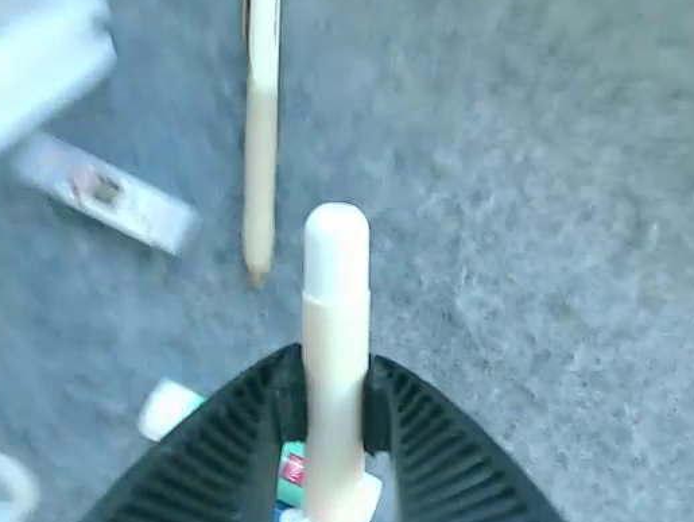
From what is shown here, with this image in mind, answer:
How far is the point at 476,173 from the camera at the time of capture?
8.99 inches

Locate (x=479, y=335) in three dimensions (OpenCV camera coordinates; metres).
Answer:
(0.049, 0.027, 0.223)

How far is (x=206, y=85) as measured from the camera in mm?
234

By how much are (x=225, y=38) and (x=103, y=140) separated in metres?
0.061

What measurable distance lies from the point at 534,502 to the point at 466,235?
0.149 m

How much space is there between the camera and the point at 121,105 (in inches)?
9.22

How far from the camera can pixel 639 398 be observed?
0.720 feet

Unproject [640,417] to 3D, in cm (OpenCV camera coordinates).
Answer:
(10.7, 5.7, 21.9)

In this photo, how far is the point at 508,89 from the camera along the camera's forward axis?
231 mm

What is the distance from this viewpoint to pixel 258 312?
0.226 m

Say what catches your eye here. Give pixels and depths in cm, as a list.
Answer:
- beige pen (260, 76): 22.7 cm
- white stick (334, 265): 10.8 cm

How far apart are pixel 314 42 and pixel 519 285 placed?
0.398 feet

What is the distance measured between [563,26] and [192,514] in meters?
0.221

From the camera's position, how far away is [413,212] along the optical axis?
22.8cm

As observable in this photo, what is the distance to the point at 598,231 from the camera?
0.226 metres
